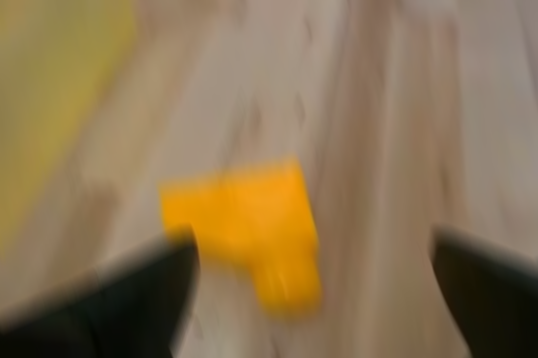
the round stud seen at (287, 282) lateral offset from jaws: Left: 1.1 centimeters.
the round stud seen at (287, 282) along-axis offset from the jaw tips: 2.2 centimeters.
